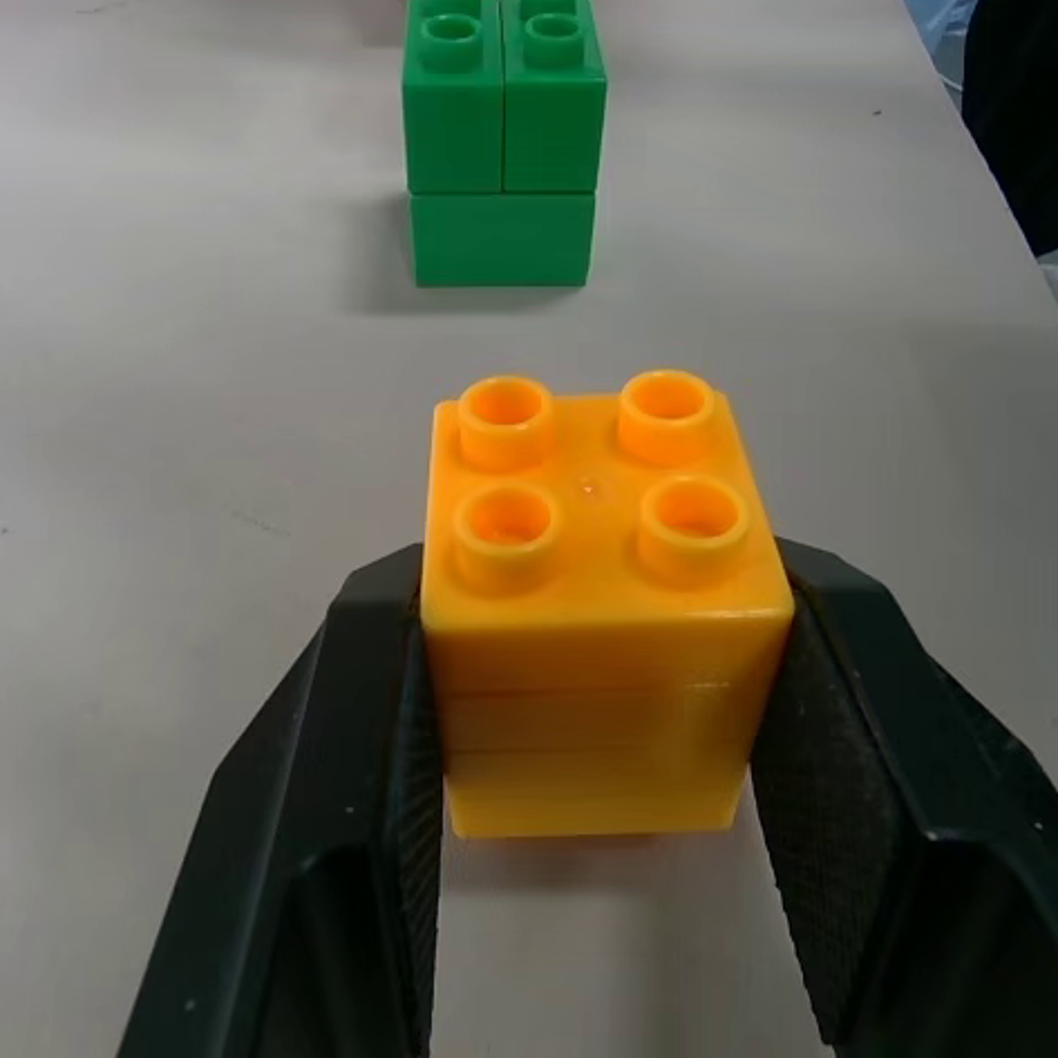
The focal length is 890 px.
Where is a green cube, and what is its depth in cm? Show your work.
Location: (508, 240)
Endpoints: (412, 240), (591, 240)
Size in pixels = 591 - 412 = 179 px
Physical size ≈ 3.1 cm
Depth = focal length × physical size / size in pixels = 890 × 3.1 / 179 = 15.4 cm
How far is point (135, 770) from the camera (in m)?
0.103
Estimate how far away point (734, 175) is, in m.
0.181
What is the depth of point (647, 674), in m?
0.077
